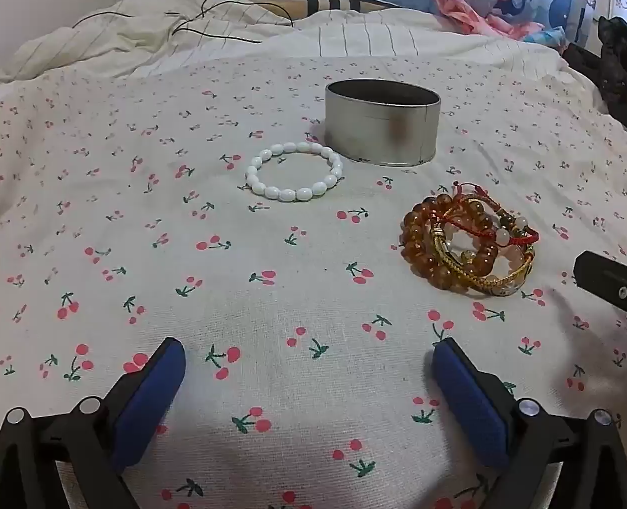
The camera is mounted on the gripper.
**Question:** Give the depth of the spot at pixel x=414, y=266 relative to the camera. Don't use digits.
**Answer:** Fifteen centimetres

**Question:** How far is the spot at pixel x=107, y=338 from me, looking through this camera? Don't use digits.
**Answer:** Eleven centimetres

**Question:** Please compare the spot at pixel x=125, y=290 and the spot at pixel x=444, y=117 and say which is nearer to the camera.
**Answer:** The spot at pixel x=125, y=290

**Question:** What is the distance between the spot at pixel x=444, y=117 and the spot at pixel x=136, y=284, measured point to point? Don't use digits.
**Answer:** Thirty-two centimetres

